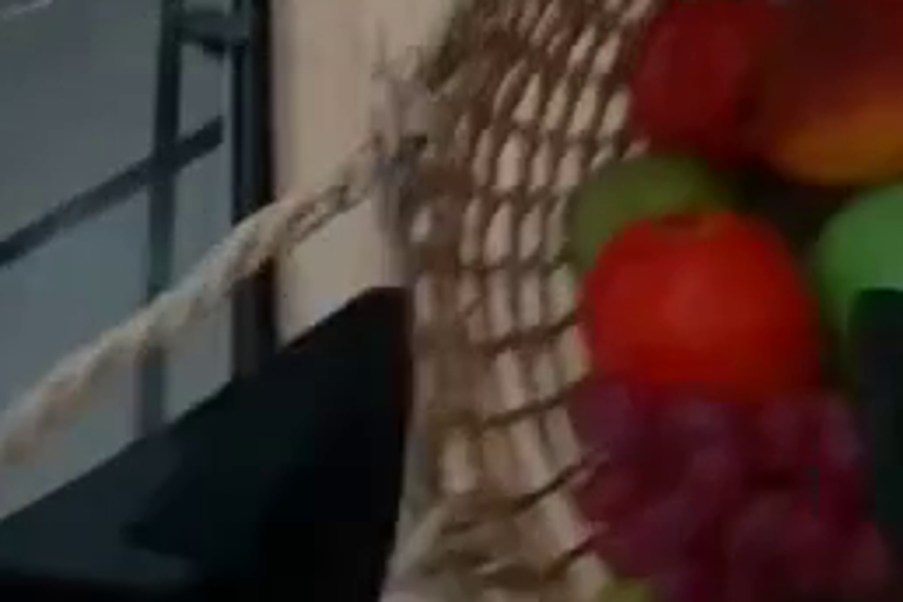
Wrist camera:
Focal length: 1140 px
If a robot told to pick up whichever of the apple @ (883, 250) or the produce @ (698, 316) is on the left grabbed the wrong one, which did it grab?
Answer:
the apple
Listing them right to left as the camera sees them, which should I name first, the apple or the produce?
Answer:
the apple
